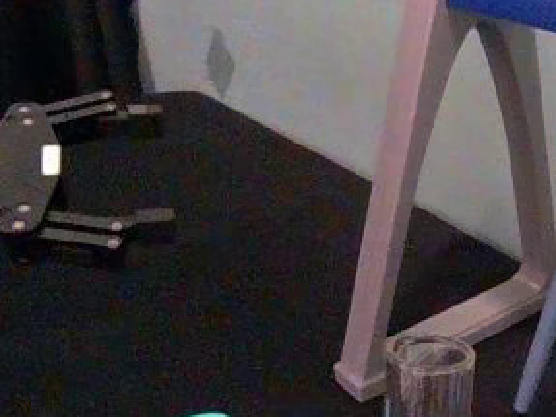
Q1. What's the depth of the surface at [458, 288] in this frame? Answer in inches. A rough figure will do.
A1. 20 in, roughly.

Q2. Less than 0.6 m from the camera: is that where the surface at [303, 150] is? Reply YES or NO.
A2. NO

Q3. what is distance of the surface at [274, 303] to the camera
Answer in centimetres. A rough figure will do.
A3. Its depth is about 50 cm.

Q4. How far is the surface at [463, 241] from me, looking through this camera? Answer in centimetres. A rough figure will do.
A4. 55 cm.

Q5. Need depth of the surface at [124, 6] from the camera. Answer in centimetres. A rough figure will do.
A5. Looks like 100 cm.

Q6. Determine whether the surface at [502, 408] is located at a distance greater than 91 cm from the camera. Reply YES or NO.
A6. NO

